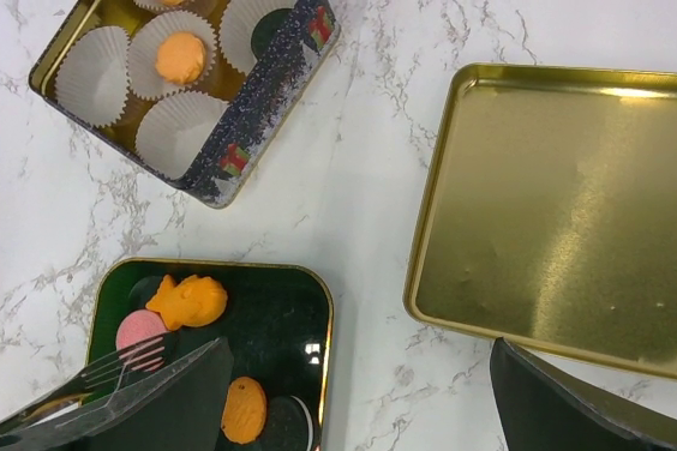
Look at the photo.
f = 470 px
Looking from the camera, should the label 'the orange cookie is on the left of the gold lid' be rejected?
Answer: no
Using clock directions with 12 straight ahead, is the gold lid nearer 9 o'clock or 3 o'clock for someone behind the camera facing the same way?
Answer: 3 o'clock
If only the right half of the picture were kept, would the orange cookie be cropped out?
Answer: yes
